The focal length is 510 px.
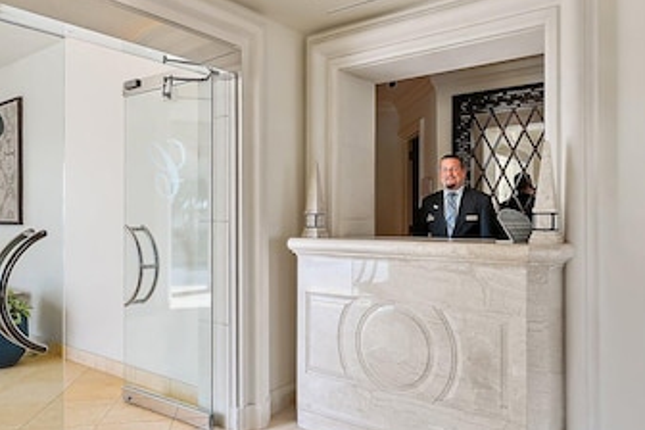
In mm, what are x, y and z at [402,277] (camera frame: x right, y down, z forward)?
(432, 336, 2704)

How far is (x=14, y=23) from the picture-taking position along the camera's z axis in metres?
2.41

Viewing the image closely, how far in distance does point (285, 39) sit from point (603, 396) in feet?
9.23

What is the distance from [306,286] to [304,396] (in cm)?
67

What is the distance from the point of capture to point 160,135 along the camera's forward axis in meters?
3.68

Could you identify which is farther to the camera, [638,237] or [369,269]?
[369,269]

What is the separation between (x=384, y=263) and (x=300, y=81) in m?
1.52

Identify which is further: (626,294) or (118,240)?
(118,240)

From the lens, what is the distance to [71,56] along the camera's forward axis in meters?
4.27

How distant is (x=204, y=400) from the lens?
3.25 metres

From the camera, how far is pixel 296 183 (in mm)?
3494

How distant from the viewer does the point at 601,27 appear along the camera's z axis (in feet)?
8.04

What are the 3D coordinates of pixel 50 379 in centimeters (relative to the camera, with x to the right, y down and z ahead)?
(-176, 107, 334)

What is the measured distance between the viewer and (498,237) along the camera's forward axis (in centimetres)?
344

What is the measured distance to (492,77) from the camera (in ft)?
15.4

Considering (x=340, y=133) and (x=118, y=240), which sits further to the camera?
(x=118, y=240)

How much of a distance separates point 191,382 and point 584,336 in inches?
95.4

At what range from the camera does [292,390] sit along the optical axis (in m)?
3.51

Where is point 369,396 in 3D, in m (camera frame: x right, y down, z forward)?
(0.27, 1.02, 2.82)

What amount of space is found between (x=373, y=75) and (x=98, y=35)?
1.77 m

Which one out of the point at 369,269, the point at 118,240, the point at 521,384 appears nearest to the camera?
the point at 521,384

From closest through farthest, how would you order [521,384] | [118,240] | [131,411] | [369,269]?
[521,384] → [369,269] → [131,411] → [118,240]

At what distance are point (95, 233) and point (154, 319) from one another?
1068 mm
